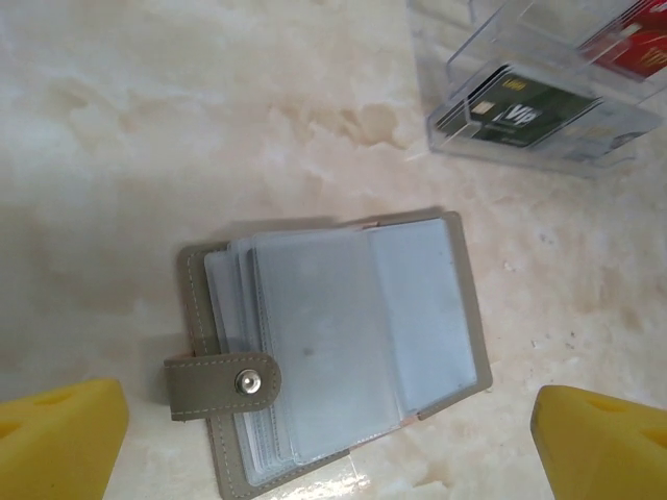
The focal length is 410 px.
the depth at the holder at (334, 349)? Answer in a sentence. The z-distance from the camera to the holder at (334, 349) is 183 millimeters.
What's the as-the-crow-flies distance from the dark card at (516, 113) to the tray at (615, 146)? Answer in a sentence. The dark card at (516, 113) and the tray at (615, 146) sit about 137 millimeters from each other.
Order the dark card at (516, 113) and the tray at (615, 146) by distance to the camera: which is closest? Answer in a sentence. Looking at the dark card at (516, 113) and the tray at (615, 146), the camera sits closer to the dark card.
Looking at this photo, is the spot at (296, 232) or the spot at (377, 86) farther from where the picture was taken? Answer in a sentence. Measured from the camera, the farther of the spot at (296, 232) and the spot at (377, 86) is the spot at (377, 86).
I'd like the distance from the camera to the spot at (592, 49). Answer in a sentence. In camera coordinates, the spot at (592, 49) has a depth of 265 millimeters.
Determine whether the spot at (478, 211) is positioned farther from the camera than the spot at (136, 122). Reply YES or NO. YES.
